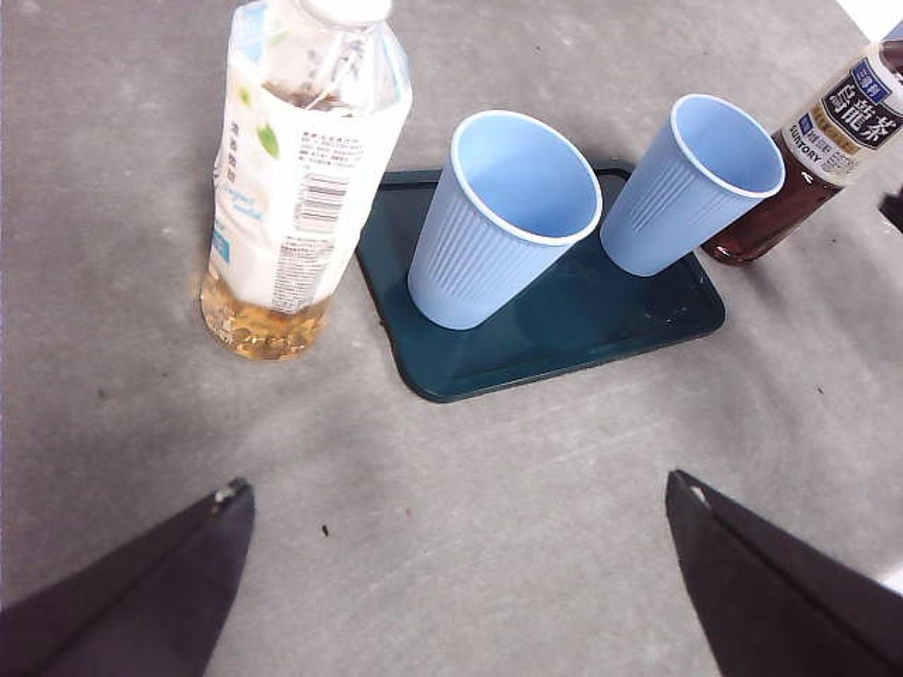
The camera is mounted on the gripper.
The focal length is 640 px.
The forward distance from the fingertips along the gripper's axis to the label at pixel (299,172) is 12.2 centimetres.
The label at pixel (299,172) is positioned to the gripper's left.
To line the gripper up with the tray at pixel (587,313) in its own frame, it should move 8.4 centimetres to the right and 6.5 centimetres down.
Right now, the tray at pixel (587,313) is 32.5 centimetres from the gripper tips.
